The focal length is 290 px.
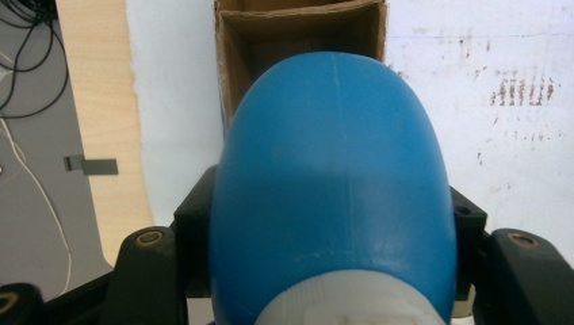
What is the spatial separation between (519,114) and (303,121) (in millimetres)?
395

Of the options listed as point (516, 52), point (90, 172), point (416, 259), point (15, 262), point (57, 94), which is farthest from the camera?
point (15, 262)

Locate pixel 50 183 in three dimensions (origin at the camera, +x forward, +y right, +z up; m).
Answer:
(1.071, -0.869, -0.074)

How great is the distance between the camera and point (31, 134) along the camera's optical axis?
103.2 cm

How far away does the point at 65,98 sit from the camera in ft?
3.301

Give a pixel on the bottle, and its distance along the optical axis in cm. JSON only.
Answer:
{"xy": [330, 183], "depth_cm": 6.5}

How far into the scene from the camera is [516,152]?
1.191ft

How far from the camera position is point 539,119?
35.3 cm

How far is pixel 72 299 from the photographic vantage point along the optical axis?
2.52 inches

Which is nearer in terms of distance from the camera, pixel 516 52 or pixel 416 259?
pixel 416 259

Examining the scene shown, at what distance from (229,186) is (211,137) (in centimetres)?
30.5

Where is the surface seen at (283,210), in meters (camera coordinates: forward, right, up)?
(0.065, -0.001, -0.010)

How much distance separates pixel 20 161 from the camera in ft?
3.448

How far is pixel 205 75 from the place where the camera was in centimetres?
34.8

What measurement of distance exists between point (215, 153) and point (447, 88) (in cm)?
28.9

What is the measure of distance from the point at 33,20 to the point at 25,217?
70.1cm

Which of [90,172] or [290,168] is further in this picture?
[90,172]

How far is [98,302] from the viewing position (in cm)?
6.7
